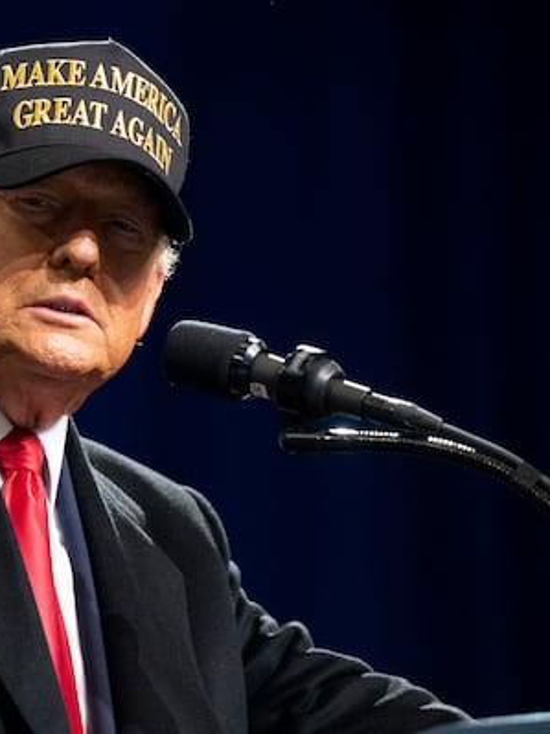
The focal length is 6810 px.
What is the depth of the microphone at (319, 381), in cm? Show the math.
Opposite edges: (165, 343), (442, 422)
Real size across the line of sight ≈ 20.1 cm
Size in the image = √((442 - 165)² + (422 - 343)²) = 288 px
Depth = focal length × real size / size in the image = 6810 × 20.1 / 288 = 475.3 cm
